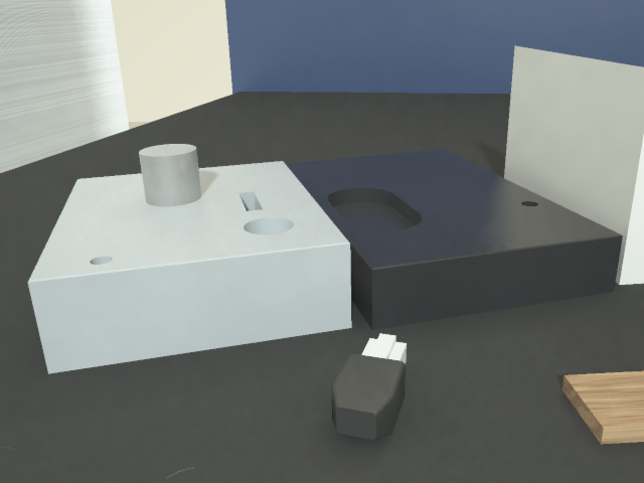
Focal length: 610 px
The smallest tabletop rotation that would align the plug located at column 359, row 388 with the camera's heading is 19 deg.
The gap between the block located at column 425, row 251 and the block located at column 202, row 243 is 0.5 cm.
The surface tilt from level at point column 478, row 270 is 90 deg.
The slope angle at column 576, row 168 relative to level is 90 deg.
